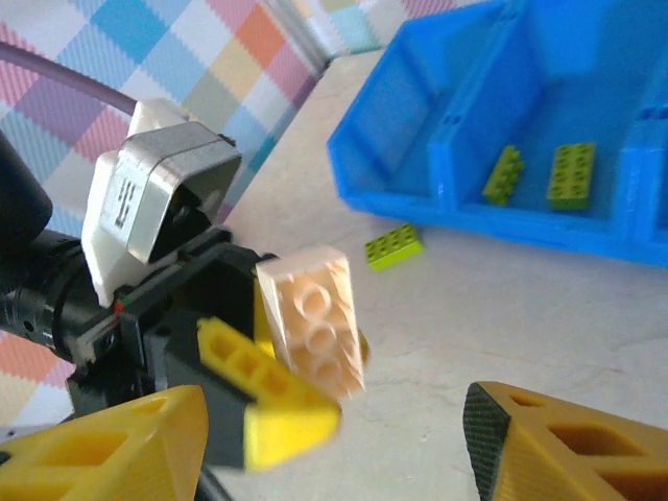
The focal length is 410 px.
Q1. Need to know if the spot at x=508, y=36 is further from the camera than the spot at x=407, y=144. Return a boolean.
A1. false

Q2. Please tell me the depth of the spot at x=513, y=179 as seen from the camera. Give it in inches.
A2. 16.5 inches

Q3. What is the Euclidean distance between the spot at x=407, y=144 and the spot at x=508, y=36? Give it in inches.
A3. 7.3 inches

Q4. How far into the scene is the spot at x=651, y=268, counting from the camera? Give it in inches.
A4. 12.7 inches

